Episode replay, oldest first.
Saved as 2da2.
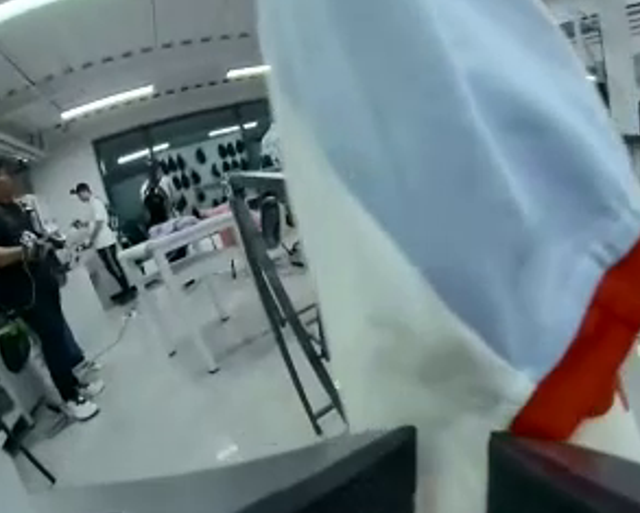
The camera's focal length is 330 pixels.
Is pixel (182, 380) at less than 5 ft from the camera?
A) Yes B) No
B

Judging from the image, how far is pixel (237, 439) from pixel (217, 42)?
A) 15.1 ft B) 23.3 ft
A

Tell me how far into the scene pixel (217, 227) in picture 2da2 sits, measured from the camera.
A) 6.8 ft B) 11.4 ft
A

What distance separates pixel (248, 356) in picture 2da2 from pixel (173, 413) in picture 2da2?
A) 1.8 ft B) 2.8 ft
A

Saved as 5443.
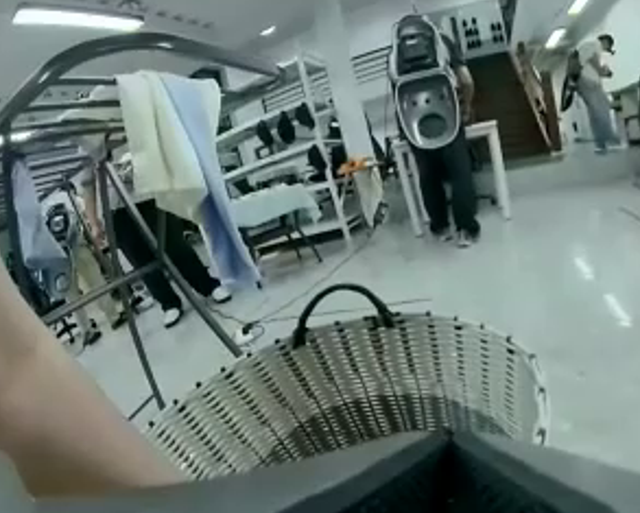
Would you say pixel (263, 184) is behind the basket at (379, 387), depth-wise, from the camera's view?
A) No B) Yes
B

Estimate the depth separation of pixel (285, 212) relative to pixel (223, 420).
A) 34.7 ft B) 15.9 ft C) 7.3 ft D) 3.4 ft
C

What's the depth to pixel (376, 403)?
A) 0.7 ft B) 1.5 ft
B

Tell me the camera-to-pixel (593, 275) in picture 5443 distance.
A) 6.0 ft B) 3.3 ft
B

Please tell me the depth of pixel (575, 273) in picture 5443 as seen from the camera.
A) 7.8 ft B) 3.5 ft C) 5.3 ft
B

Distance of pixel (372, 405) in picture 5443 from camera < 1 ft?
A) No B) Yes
A

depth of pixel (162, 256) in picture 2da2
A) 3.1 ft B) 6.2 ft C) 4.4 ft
B

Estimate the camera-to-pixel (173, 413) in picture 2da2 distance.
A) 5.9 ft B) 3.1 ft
A

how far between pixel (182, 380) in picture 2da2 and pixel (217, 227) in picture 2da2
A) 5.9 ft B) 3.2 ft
B

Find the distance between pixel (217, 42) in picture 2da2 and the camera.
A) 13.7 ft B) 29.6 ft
A

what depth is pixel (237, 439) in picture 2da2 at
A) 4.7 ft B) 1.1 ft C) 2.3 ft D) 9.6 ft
A

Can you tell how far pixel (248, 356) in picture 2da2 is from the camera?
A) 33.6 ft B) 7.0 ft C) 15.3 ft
B

